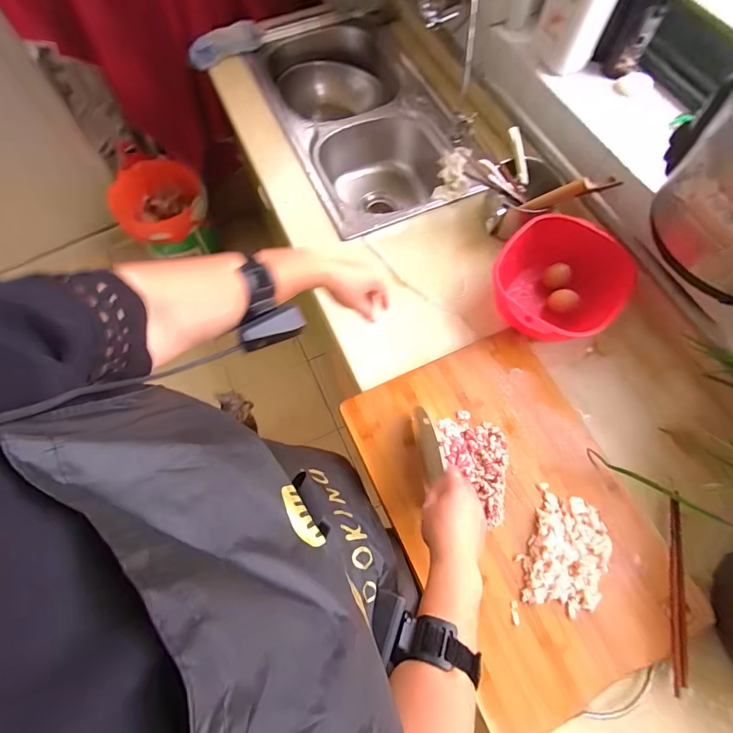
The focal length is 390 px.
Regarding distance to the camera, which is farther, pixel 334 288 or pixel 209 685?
pixel 334 288

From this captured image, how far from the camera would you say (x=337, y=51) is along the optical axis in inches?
43.61

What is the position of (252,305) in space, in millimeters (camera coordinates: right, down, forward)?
(-121, -65, 415)

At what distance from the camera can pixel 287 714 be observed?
173 mm

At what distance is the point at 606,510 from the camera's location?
22.41 inches

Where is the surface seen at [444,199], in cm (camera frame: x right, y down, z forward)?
(16.2, -35.0, 81.8)

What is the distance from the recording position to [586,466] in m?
0.597

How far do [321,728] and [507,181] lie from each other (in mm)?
819

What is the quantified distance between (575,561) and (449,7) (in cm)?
108.6

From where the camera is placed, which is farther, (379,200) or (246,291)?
(379,200)

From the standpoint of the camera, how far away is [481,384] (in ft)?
2.141

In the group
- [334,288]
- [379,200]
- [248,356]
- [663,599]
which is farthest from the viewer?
[248,356]

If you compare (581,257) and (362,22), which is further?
(362,22)

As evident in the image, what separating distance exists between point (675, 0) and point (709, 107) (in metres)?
0.305

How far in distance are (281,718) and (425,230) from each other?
31.06 inches

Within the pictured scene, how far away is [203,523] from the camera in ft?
0.723

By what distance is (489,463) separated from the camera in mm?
566

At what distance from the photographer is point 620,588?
539 mm

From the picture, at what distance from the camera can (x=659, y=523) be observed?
561 mm

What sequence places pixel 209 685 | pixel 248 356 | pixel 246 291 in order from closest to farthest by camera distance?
1. pixel 209 685
2. pixel 246 291
3. pixel 248 356

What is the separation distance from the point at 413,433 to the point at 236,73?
1.036 metres

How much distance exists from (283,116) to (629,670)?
1.218 m

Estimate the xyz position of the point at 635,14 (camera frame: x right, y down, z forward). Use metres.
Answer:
(0.480, -0.627, 0.697)
